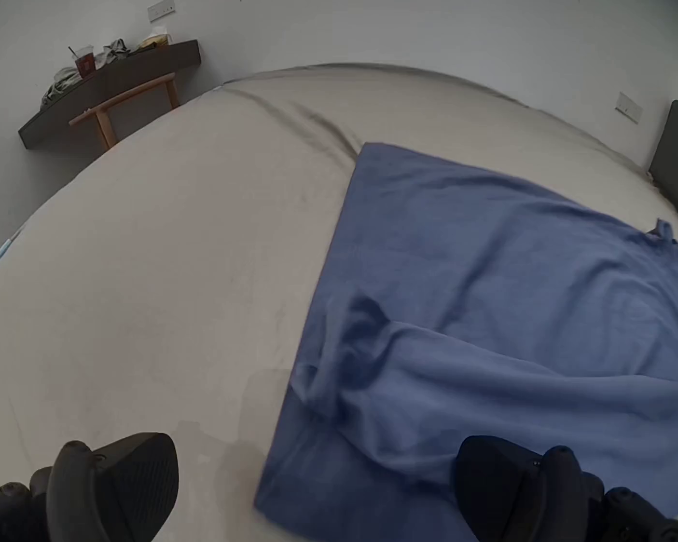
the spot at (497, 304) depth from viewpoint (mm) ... 161
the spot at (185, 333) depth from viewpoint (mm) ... 146
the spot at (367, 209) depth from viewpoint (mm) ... 227
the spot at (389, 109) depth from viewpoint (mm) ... 469
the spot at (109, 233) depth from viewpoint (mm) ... 224
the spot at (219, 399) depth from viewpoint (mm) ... 119
